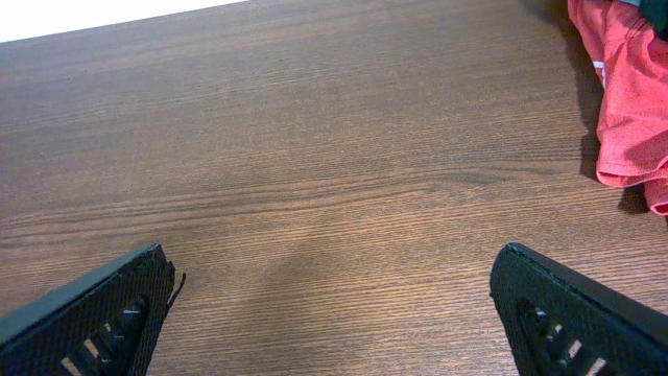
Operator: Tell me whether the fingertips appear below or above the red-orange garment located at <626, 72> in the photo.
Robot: The fingertips appear below the red-orange garment located at <626, 72> in the photo.
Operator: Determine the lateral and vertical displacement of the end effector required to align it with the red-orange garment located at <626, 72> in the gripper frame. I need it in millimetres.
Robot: Shift 261 mm right and 40 mm up.
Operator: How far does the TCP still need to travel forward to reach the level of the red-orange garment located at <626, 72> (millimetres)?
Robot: Something like 243 mm.
